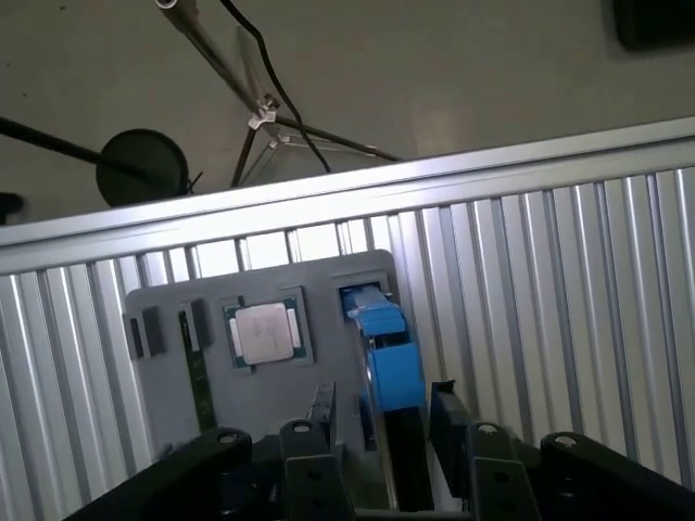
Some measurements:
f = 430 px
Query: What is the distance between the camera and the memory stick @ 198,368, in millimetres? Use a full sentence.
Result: The camera's distance to the memory stick @ 198,368 comes out to 323 mm.
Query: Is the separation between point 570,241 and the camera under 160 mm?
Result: No.
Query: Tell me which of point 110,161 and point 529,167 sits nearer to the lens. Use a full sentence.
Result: Comparing how far point 110,161 and point 529,167 are from the camera, the nearer is point 529,167.
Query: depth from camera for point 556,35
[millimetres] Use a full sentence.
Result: Point 556,35 sits 1127 mm from the camera.
